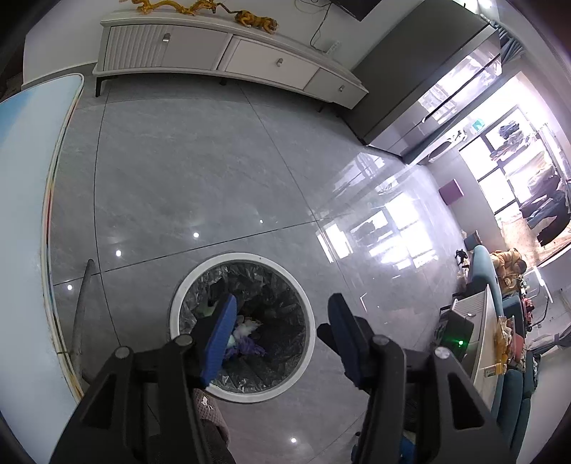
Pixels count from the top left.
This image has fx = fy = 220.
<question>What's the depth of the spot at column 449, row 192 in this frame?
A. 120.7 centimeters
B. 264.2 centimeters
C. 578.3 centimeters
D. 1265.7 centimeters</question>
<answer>B</answer>
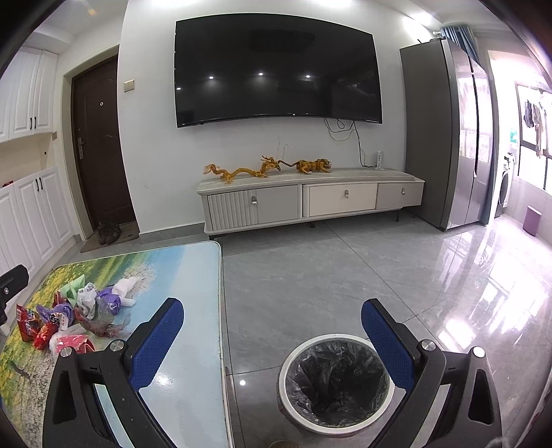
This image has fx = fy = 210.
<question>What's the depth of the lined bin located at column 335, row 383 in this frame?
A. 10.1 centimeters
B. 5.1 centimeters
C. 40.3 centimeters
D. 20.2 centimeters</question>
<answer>C</answer>
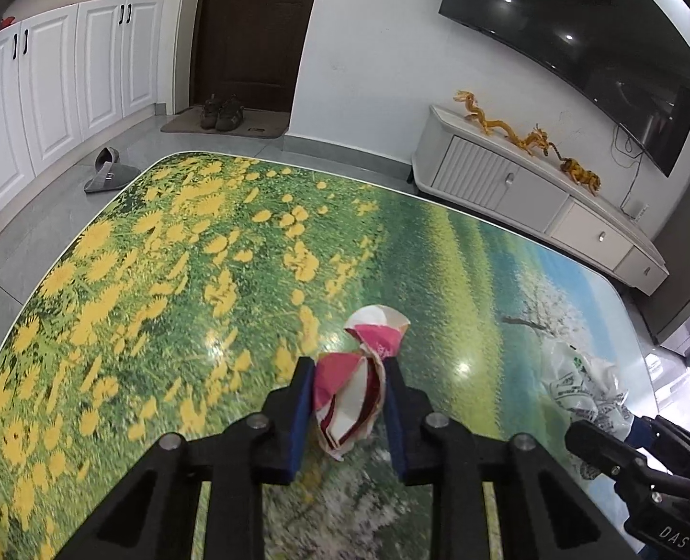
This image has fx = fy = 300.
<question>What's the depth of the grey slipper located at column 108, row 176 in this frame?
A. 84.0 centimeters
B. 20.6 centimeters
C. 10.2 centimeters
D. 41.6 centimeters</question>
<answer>A</answer>
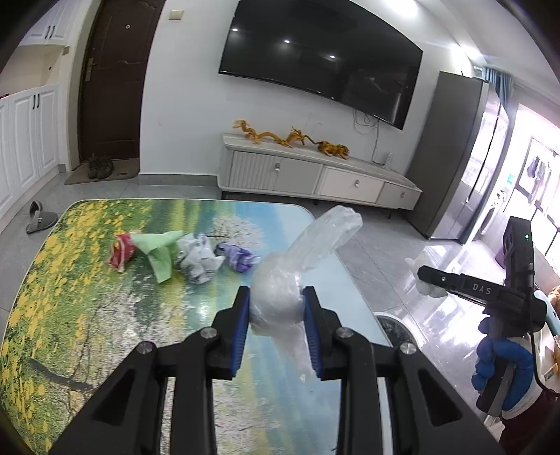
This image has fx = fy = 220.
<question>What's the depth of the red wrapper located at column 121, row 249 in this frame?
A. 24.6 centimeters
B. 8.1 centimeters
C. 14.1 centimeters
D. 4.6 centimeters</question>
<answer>A</answer>
